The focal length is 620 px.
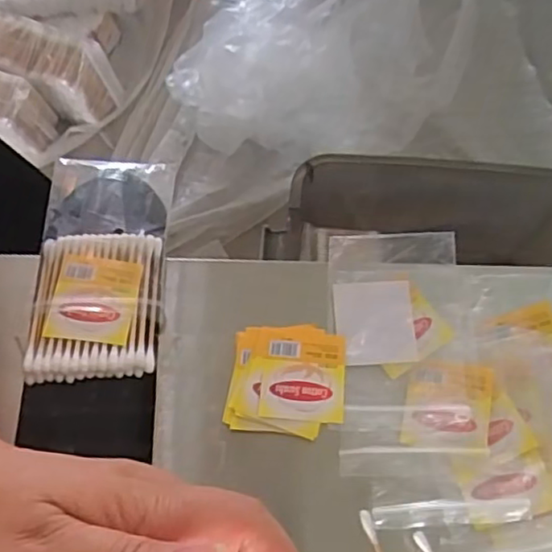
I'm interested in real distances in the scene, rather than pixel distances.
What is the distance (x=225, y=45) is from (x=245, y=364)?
528 mm

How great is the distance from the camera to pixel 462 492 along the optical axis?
0.271 metres

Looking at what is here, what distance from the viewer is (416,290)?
314 mm

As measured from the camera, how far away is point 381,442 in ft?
0.937

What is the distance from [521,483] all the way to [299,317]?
12.7cm

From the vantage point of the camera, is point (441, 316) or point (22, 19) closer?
point (441, 316)

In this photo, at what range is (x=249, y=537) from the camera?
0.695 ft

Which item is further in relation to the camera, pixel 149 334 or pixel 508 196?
pixel 508 196

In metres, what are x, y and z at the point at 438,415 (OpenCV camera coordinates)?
(0.076, 0.065, 0.287)

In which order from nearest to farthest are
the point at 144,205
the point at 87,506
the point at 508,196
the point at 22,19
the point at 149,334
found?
the point at 87,506 < the point at 149,334 < the point at 144,205 < the point at 508,196 < the point at 22,19

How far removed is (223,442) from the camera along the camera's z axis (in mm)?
290

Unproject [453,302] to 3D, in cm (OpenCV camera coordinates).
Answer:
(9.0, 1.3, 30.9)

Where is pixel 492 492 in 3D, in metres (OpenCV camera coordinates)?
(0.096, 0.095, 0.271)

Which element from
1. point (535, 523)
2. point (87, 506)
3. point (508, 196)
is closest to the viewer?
point (87, 506)

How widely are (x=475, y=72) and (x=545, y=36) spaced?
7.24 inches

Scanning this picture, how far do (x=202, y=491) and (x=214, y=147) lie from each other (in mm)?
673

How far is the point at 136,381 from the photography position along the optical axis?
300 mm

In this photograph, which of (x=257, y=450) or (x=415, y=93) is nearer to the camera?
(x=257, y=450)

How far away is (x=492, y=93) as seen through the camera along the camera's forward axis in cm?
93.6

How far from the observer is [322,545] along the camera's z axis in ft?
0.903

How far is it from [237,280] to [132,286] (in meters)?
0.053

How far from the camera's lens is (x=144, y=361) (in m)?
0.298

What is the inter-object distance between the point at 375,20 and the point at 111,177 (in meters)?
0.560
